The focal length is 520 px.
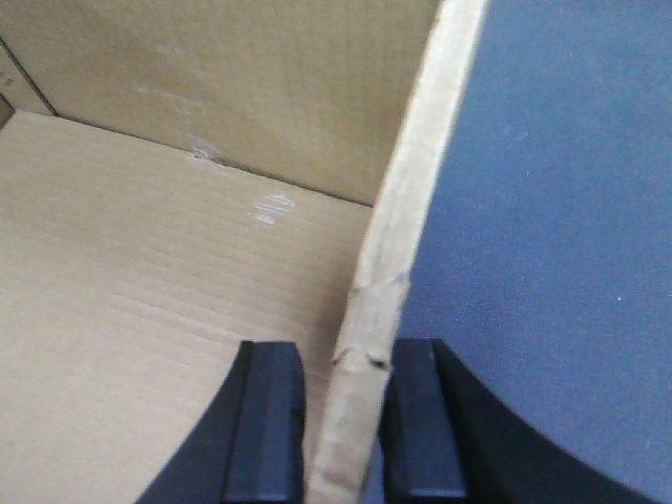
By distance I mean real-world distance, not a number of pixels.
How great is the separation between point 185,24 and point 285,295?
0.497ft

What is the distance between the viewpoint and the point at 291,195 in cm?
33.3

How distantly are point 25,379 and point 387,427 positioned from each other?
271 millimetres

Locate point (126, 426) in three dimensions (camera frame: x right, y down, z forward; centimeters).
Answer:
(-10.9, 10.0, 27.3)

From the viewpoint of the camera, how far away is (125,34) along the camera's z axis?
26.3cm

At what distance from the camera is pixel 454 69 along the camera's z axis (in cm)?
10.8

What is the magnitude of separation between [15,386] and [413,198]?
27.9 centimetres

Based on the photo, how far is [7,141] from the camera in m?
0.359

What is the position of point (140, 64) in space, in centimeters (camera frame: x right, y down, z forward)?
(-10.5, -9.2, 28.1)

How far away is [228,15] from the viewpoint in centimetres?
22.7

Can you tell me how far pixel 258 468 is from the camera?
0.071 meters

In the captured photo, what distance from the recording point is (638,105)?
0.548m

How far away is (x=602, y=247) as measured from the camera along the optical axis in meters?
0.460

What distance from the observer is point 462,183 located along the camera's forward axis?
19.57 inches

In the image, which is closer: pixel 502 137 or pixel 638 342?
pixel 638 342

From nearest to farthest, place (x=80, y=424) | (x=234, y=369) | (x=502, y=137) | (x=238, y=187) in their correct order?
(x=234, y=369)
(x=80, y=424)
(x=238, y=187)
(x=502, y=137)

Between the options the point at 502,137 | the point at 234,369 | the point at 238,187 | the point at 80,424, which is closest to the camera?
the point at 234,369

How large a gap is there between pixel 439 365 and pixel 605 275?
0.408 meters

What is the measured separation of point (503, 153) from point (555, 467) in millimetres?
479

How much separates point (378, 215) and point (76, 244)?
28.0 cm

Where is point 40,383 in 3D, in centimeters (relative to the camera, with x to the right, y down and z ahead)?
(-16.1, 8.1, 28.5)

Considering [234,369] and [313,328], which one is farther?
[313,328]

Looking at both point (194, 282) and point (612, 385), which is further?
point (612, 385)
